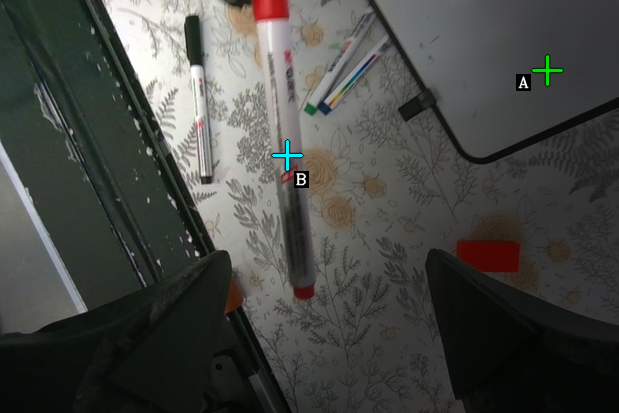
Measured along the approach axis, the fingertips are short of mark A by 0.14 m.
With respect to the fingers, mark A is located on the right.
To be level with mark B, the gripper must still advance 0.01 m.
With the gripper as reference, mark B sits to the left.
